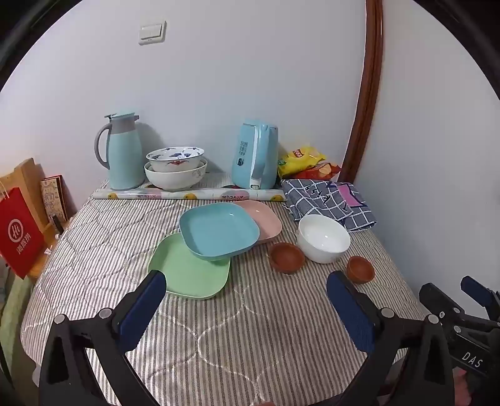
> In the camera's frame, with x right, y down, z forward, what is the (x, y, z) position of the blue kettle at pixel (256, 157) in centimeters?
(2.4, -15.1, 47.2)
